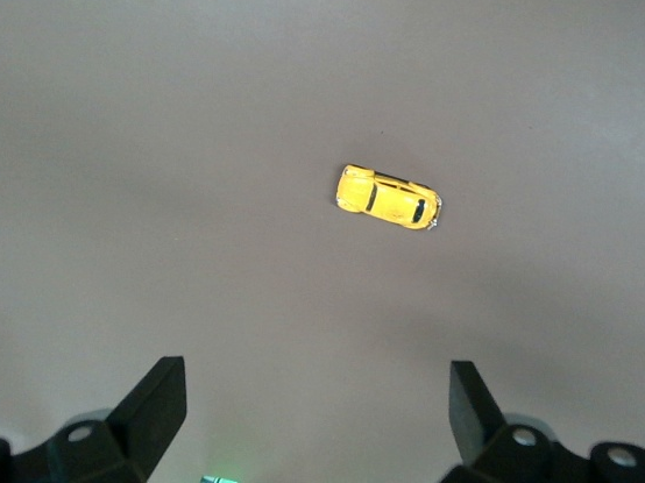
What do the fingertips have to move, sideways, up/down and forward/back, to reach the car @ column 389, row 196? No need to be exact. Answer in a sentence.
It's 5 centimeters to the right, 4 centimeters up and 30 centimeters forward.
